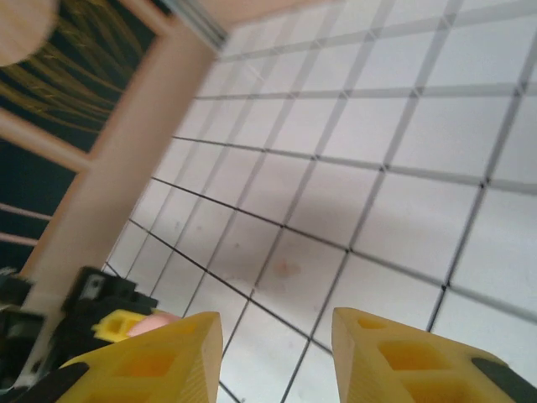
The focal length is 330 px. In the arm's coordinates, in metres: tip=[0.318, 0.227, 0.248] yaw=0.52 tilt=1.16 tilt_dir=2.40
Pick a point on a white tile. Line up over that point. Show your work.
White tile: at (413, 228)
Going straight down, the gripper lands at: (457, 389)
Gap right in the picture ≈ 0.002 m
Gap up in the picture ≈ 0.137 m
Picture right, in the arm's axes = (cos(yaw), sin(yaw)) = (cos(0.52), sin(0.52)) = (0.868, 0.497)
Picture up, in the arm's axes = (-sin(yaw), cos(yaw)) = (-0.497, 0.868)
Move = gap right · picture right + gap up · picture up = 0.002 · (0.868, 0.497) + 0.137 · (-0.497, 0.868) = (-0.066, 0.120) m
Goal = tip + move = (0.318, 0.227) + (-0.066, 0.120) = (0.252, 0.347) m
Length of the move = √((-0.066)² + 0.120²) = 0.137 m
Lined up before the move (within 0.02 m)? 0.137 ≥ 0.02, so no
